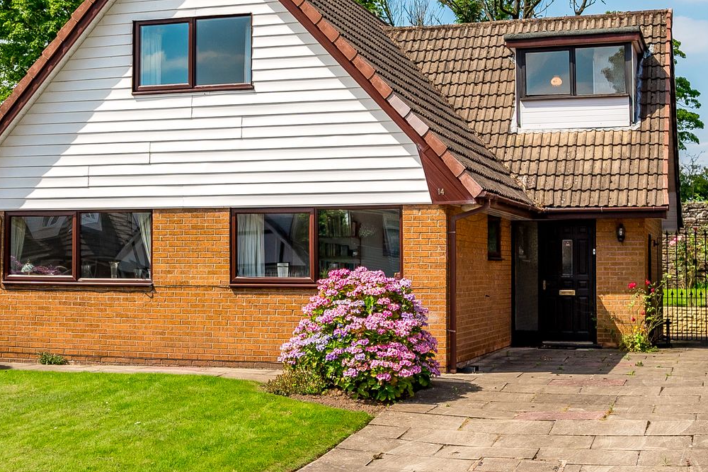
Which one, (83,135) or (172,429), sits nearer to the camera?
(172,429)

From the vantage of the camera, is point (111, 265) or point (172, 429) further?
point (111, 265)

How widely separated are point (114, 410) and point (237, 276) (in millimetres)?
4694

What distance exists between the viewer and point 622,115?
68.6 ft

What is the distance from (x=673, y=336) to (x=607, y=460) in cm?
1368

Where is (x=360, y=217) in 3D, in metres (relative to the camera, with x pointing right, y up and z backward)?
(0.08, 0.28, -16.51)

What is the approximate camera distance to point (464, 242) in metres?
17.1

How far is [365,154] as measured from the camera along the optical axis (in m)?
16.4

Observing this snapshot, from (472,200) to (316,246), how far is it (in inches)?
96.6

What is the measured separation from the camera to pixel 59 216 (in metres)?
17.8

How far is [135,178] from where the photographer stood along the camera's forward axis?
1733cm

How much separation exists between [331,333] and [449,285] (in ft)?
8.96

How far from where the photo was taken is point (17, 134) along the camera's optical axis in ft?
58.3

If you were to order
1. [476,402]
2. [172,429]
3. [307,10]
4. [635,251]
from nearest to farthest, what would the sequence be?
[172,429]
[476,402]
[307,10]
[635,251]

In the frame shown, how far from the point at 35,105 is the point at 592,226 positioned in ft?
32.9

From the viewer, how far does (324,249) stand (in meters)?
16.7

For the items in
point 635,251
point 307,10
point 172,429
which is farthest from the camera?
point 635,251

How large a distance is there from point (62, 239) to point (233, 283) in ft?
10.1

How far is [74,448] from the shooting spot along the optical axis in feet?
35.1

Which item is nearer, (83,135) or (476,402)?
(476,402)

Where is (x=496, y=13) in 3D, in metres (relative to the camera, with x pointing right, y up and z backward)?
(5.20, 8.19, -41.37)

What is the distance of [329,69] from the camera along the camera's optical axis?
653 inches

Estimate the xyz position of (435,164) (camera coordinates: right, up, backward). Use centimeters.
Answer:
(114, 102, -1595)
